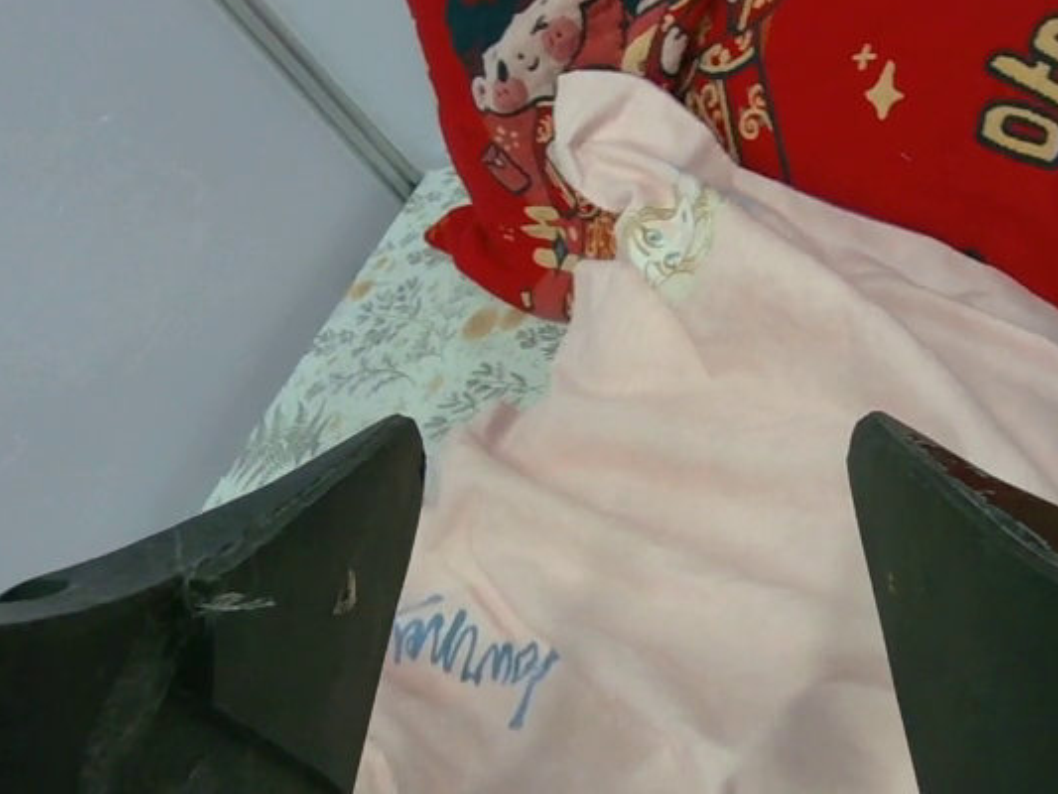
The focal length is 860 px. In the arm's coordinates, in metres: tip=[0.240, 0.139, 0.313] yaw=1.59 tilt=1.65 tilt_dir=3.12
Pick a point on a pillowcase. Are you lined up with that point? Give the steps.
Pillowcase: pixel (822, 497)
Where the gripper would land, going straight down: (959, 786)
Gap right in the picture ≈ -0.027 m
Gap up in the picture ≈ 0.119 m
Picture right, in the arm's axes = (cos(yaw), sin(yaw)) = (cos(1.59), sin(1.59)) = (-0.019, 1.000)
Picture up, in the arm's axes = (-sin(yaw), cos(yaw)) = (-1.000, -0.019)
Move = gap right * picture right + gap up * picture up = -0.027 * (-0.019, 1.000) + 0.119 * (-1.000, -0.019) = (-0.118, -0.029) m
Target = tip + move = (0.240, 0.139) + (-0.118, -0.029) = (0.122, 0.110) m
Length of the move = sqrt((-0.118)^2 + (-0.029)^2) = 0.122 m
Lined up (within 0.02 m)? 0.122 >= 0.02, so no
